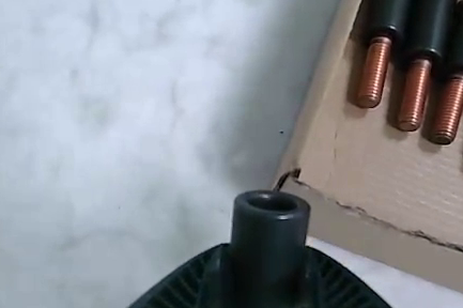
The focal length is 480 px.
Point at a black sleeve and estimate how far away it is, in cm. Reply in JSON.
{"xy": [261, 306], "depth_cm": 12.3}
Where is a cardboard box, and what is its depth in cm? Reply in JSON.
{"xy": [418, 241], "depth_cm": 14.6}
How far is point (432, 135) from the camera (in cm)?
19.9
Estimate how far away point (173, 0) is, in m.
0.206
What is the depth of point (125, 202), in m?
0.175
